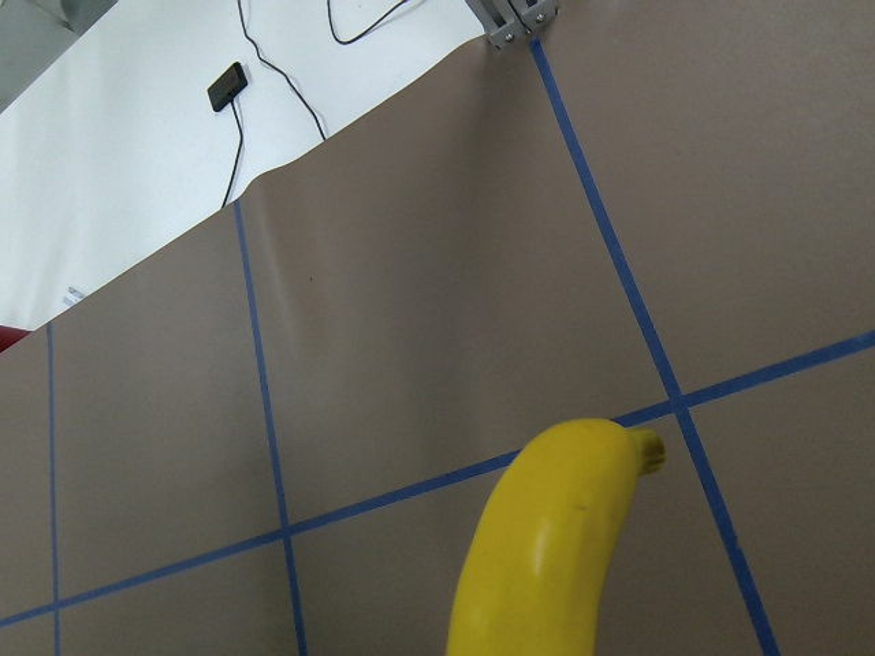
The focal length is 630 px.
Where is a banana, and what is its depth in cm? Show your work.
Pixel: (551, 522)
Edges: (482, 518), (607, 564)
Apparent size = sqrt((607 - 482)**2 + (564 - 518)**2) = 133 px
Physical size ~ 3.2 cm
Depth = focal length * physical size / apparent size = 630 * 3.2 / 133 = 15.2 cm
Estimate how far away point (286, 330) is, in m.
0.69
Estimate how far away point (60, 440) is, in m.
0.87
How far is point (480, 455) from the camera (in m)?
0.54
